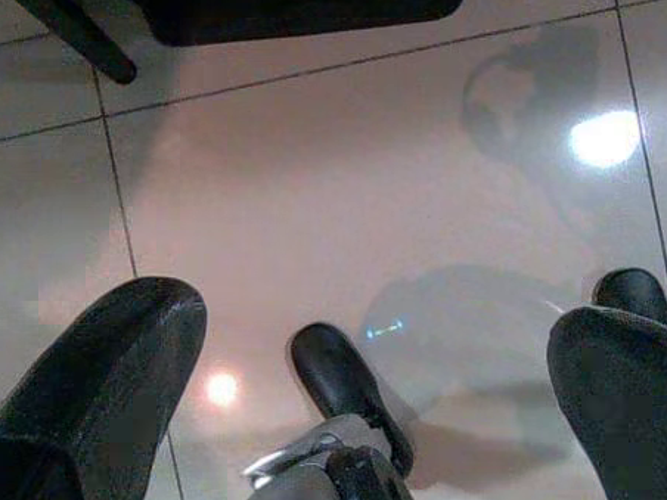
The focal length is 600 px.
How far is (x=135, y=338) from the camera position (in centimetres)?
7.7

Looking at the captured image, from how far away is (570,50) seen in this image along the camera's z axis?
2.126 feet

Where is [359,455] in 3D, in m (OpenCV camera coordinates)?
(0.014, 0.112, 0.320)

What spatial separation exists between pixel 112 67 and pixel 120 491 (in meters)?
0.615

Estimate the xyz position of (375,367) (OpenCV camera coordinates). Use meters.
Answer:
(0.046, 0.132, 0.659)

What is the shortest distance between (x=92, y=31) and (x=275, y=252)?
27.9 cm

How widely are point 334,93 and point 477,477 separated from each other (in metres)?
0.449

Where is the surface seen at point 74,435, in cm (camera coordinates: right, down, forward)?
(-2.7, 1.9, 6.1)

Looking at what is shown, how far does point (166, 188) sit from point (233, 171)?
0.255 ft

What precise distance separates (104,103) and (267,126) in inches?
7.22

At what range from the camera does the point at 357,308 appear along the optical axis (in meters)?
0.660

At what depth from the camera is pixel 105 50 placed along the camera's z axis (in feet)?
1.906

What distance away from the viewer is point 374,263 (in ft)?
2.159

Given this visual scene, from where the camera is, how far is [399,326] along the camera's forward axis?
0.658 metres

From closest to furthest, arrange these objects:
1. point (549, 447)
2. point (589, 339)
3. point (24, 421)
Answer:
point (24, 421), point (589, 339), point (549, 447)

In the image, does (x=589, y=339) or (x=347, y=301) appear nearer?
(x=589, y=339)

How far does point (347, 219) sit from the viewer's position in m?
0.658

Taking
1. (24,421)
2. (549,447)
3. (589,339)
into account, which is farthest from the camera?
(549,447)

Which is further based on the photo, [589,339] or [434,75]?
[434,75]

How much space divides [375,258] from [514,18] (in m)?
0.296

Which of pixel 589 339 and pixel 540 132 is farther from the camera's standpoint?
pixel 540 132

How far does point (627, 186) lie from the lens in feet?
2.128

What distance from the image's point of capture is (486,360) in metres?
0.653
